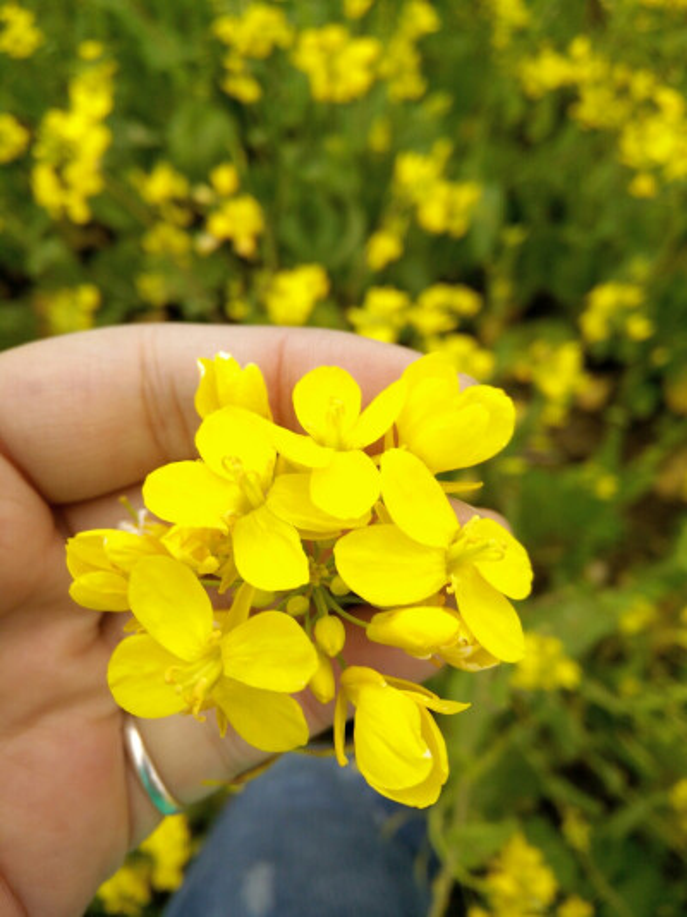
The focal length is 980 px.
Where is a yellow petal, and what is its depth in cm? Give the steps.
Pixel: (389, 565)
Endpoints: (334, 552), (445, 581)
Size in pixels = √((445 − 334)² + (581 − 552)²) = 115 px
True size ≈ 1.4 cm
Depth = focal length × true size / size in pixels = 980 × 1.4 / 115 = 11.9 cm
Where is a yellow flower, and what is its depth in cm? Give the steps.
Pixel: (243, 498)
Endpoints: (196, 435), (308, 579)
Size in pixels = √((308 − 196)² + (579 − 435)²) = 182 px
True size ≈ 2.3 cm
Depth = focal length × true size / size in pixels = 980 × 2.3 / 182 = 12.4 cm
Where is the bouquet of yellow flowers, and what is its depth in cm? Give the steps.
Pixel: (315, 564)
Endpoints: (112, 656), (510, 433)
Size in pixels = √((510 − 112)² + (656 − 433)²) = 456 px
True size ≈ 5.8 cm
Depth = focal length × true size / size in pixels = 980 × 5.8 / 456 = 12.5 cm
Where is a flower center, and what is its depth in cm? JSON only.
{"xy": [474, 550], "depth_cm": 12.4}
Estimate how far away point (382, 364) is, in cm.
16.3
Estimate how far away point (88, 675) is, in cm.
17.5
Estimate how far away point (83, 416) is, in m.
0.173
